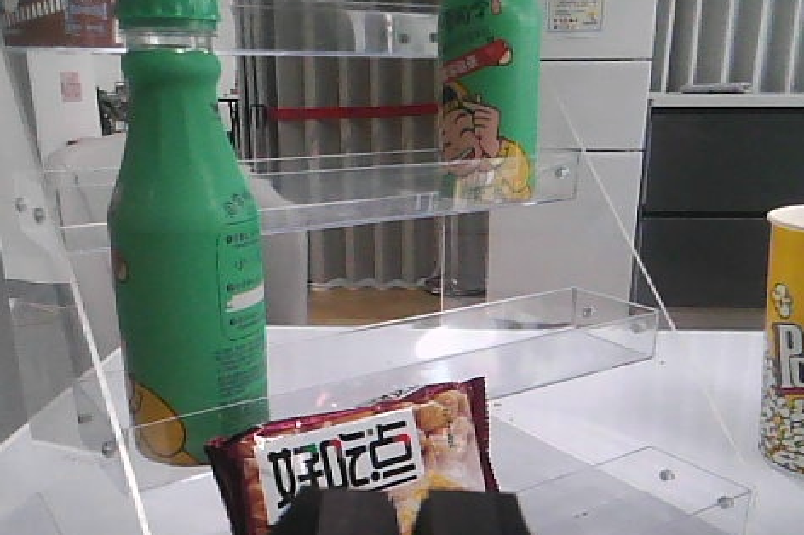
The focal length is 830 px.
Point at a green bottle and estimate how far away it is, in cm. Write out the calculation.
Position in the image: (181, 213)
Opposite edges: (109, 230), (257, 218)
Size in pixels = sqrt((257 - 109)**2 + (230 - 218)**2) = 148 px
Actual size ~ 6.2 cm
Depth = focal length * actual size / size in pixels = 830 * 6.2 / 148 = 34.8 cm
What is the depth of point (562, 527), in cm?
52.8
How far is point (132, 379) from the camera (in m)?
0.381
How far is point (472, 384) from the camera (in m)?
0.417
